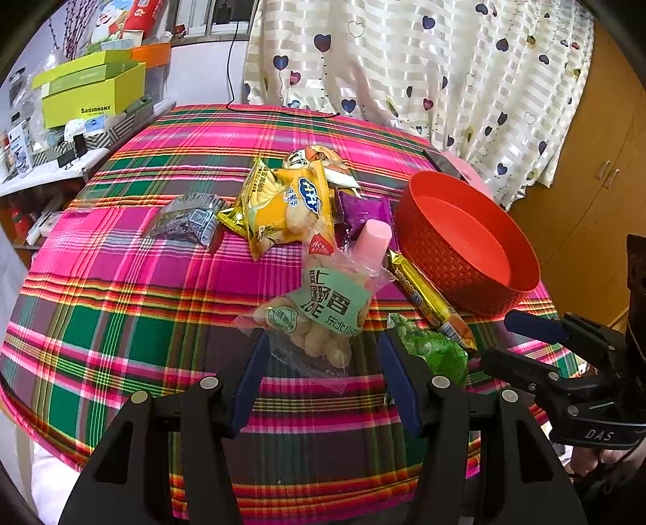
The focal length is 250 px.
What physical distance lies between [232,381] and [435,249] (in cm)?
20.7

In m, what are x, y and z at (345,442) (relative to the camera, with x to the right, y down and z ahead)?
(0.016, 0.113, 0.136)

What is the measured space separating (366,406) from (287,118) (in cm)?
57.7

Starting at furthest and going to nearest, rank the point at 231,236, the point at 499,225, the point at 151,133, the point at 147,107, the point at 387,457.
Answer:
the point at 147,107
the point at 151,133
the point at 499,225
the point at 231,236
the point at 387,457

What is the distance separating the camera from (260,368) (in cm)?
9.8

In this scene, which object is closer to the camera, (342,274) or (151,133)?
(342,274)

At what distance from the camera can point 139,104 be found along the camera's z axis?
38.4 centimetres

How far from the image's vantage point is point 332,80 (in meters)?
0.58

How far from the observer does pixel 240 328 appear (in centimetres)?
15.7

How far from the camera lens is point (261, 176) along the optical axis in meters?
0.22

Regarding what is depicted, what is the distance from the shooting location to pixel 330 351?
161 millimetres

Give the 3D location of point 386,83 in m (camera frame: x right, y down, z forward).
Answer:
(0.194, -0.557, 0.565)

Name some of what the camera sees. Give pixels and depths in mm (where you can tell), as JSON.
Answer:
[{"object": "clear peanut bag", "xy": [319, 319]}, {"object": "green packet", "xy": [434, 351], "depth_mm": 149}, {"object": "plaid tablecloth", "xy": [121, 307], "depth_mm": 155}, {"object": "yellow packet", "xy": [289, 208], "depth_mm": 204}, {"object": "pastry packet", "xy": [319, 158], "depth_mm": 269}, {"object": "purple packet", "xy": [363, 210], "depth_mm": 239}]

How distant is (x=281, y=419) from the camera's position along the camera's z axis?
13.9cm

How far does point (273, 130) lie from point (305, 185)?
29.7 cm

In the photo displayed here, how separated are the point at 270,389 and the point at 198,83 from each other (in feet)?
2.88

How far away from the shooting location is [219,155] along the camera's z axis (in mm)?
324

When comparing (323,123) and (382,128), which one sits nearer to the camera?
(323,123)
